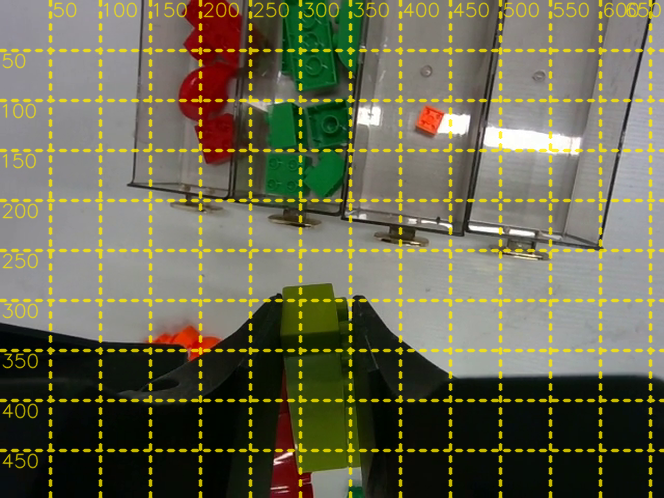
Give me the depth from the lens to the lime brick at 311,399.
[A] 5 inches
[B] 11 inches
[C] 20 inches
A
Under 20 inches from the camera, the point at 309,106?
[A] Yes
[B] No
A
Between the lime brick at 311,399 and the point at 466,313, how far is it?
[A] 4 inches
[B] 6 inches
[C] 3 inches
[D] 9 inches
D
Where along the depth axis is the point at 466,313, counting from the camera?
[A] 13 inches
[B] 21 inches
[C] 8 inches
A
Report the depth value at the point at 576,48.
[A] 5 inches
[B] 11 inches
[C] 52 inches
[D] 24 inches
B
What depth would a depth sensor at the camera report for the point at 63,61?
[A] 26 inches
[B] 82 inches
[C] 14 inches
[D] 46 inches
C
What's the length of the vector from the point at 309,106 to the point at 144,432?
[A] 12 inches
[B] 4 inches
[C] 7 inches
A
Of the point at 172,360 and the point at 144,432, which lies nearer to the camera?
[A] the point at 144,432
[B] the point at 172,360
A
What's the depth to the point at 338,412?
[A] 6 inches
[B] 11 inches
A
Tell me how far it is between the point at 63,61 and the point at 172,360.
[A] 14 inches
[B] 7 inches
A
